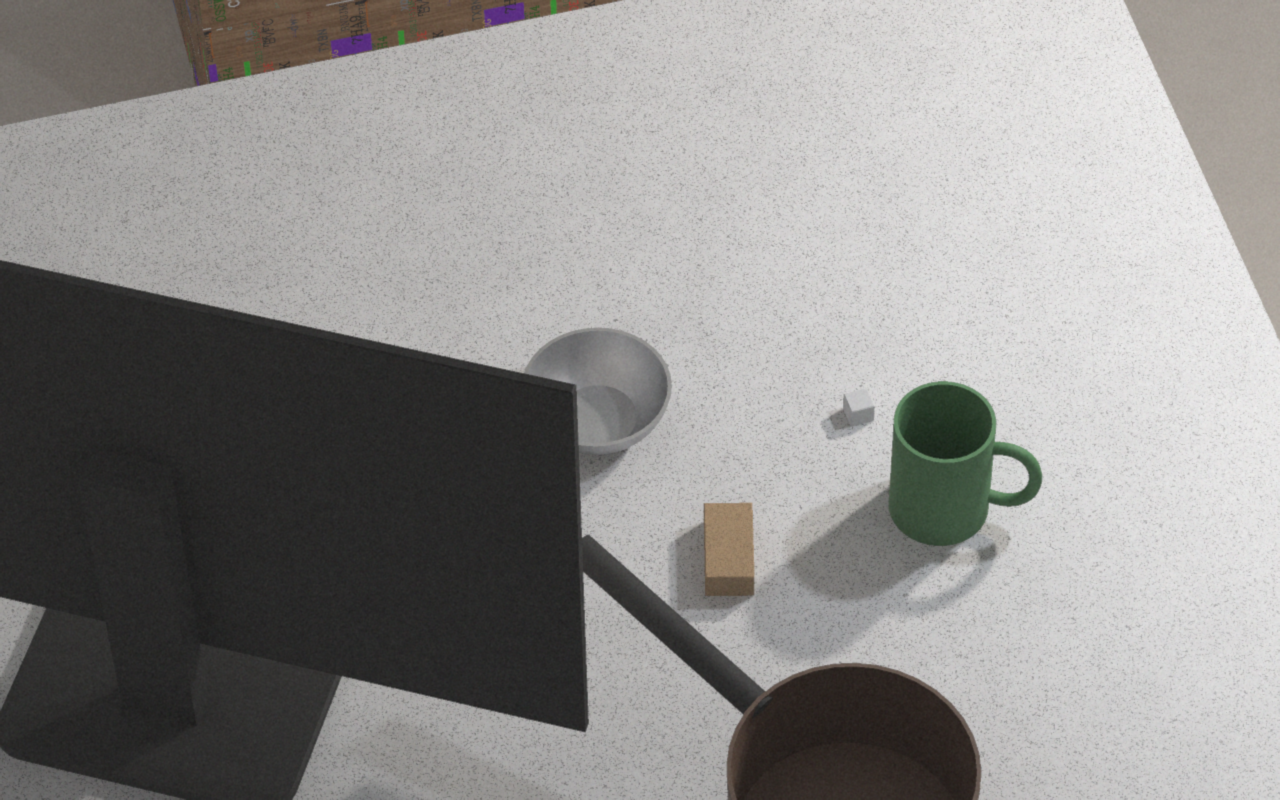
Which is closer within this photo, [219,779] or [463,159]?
[219,779]

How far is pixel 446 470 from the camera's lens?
2655 millimetres

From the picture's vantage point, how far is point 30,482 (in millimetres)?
2799

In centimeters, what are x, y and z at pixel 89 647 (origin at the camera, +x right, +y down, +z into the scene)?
(-38.9, 17.5, 297.5)

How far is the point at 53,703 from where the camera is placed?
9.668 ft

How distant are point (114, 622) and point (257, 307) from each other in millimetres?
393

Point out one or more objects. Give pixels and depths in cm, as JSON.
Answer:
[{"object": "block", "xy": [858, 407], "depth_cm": 308.8}, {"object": "bowl", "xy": [608, 385], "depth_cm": 312.0}]

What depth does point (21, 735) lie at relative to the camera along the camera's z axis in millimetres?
2931

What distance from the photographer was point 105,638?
2.980m

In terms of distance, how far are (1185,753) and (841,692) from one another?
24.9 cm

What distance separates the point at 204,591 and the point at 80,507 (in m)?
0.105

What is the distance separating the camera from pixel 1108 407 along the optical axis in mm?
3109

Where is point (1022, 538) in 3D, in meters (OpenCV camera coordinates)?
(0.276, 0.100, 3.037)

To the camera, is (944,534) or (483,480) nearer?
(483,480)

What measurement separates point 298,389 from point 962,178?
0.787 m

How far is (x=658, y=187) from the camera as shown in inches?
127.70

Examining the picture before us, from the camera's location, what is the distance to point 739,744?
2839 millimetres
